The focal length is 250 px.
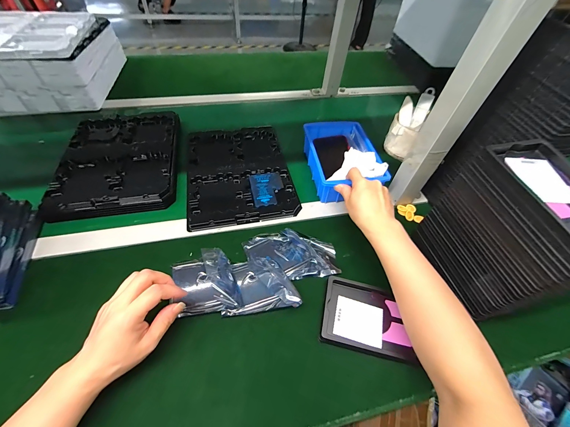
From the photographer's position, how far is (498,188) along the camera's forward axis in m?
0.302

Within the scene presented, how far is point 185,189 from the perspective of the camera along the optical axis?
523mm

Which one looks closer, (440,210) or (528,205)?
(528,205)

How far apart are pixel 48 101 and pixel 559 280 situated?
3.328 ft

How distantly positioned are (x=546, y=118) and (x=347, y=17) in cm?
52.7

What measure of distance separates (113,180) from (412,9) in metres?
1.069

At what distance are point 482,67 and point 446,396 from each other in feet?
1.255

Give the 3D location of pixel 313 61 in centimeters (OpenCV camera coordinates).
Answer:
(10.7, -57.6, 95.5)

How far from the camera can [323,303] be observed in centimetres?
37.3

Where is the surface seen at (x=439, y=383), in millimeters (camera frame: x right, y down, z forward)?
(164, 181, 269)

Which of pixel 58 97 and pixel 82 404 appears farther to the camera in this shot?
pixel 58 97

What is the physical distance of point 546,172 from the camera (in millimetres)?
308

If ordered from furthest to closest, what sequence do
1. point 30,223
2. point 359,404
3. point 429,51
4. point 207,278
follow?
point 429,51, point 30,223, point 207,278, point 359,404

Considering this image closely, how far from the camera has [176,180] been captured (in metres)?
0.540

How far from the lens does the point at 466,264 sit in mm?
361

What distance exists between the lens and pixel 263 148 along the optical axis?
1.971 feet

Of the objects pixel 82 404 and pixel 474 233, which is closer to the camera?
pixel 82 404

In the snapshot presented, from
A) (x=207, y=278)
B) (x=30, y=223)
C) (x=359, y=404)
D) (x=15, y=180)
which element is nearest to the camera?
(x=359, y=404)

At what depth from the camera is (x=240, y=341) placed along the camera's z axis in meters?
0.345

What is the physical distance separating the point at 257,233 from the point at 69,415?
311 millimetres

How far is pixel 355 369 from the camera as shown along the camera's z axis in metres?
0.332

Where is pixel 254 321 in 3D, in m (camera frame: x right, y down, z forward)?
(-0.044, 0.155, 0.363)

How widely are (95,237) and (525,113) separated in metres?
0.698
